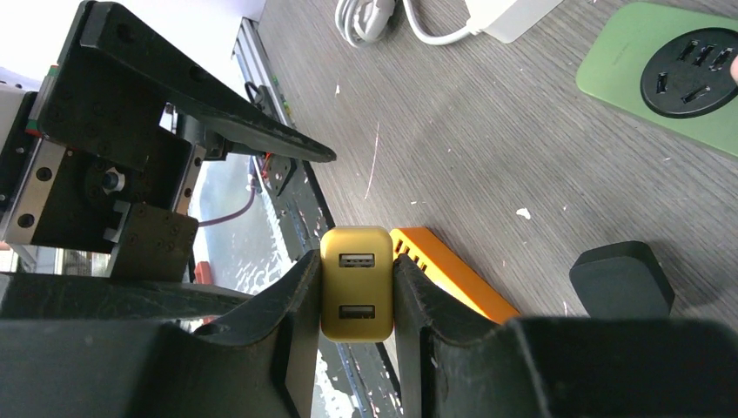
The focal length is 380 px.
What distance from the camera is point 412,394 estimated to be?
81 millimetres

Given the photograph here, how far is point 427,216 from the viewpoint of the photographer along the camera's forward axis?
32.1cm

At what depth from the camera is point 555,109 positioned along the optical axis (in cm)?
23.3

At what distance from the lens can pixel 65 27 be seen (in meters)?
0.631

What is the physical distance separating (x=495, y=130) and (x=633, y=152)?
90 mm

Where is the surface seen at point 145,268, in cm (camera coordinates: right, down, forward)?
(-11.6, 2.9, 19.8)

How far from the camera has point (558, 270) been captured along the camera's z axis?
23.0cm

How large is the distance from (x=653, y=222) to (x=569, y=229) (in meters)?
0.042

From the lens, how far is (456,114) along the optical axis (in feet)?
0.977

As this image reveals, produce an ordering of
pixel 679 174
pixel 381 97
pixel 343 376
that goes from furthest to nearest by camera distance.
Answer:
pixel 343 376
pixel 381 97
pixel 679 174

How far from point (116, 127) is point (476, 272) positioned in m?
0.239

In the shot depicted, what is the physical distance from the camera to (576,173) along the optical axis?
0.222 meters

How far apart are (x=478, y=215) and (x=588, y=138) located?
89 mm

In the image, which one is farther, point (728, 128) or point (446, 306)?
point (728, 128)

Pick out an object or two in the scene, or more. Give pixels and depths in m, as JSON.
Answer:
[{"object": "black plug", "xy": [620, 279], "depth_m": 0.169}, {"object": "yellow two-port USB plug", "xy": [356, 296], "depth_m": 0.128}]

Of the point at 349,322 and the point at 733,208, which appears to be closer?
the point at 349,322

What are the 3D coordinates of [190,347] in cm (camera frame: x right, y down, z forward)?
(-1.9, 1.5, 4.1)

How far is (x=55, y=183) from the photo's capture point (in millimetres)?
163
